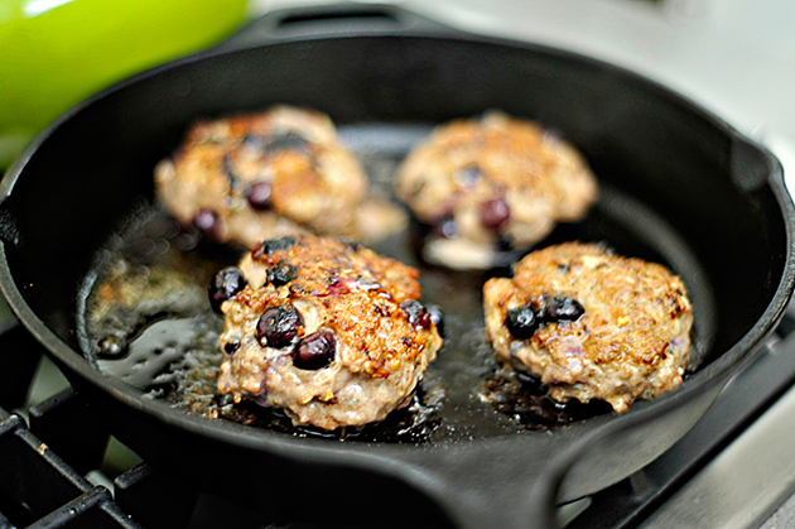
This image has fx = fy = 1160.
Quick question, how long is the browned sausage patty @ (269, 179) (cm)?
Answer:
8.6 centimeters
